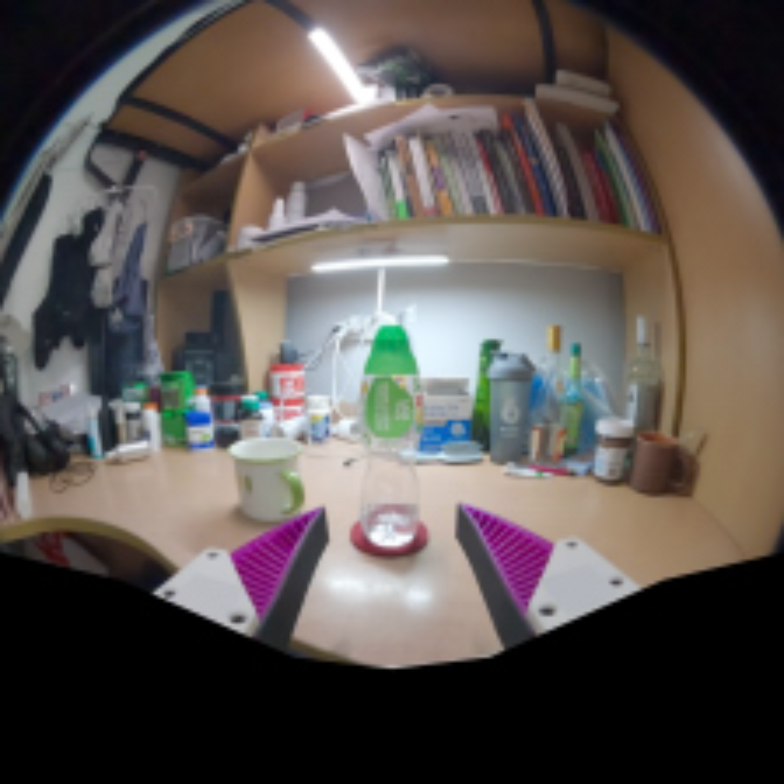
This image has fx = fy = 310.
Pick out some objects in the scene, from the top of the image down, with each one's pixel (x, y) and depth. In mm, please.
1. book: [463, 145]; 474 mm
2. book: [442, 145]; 487 mm
3. book: [404, 155]; 495 mm
4. book: [523, 159]; 422 mm
5. book: [439, 176]; 496 mm
6. book: [428, 197]; 498 mm
7. clear glass bottle: [642, 372]; 453 mm
8. gray shaker bottle: [509, 376]; 543 mm
9. red white canister: [285, 379]; 777 mm
10. clear plastic bottle: [390, 393]; 277 mm
11. green glass bottle: [572, 400]; 547 mm
12. green glass bottle: [481, 425]; 660 mm
13. white mug: [271, 488]; 327 mm
14. red round coaster: [358, 537]; 314 mm

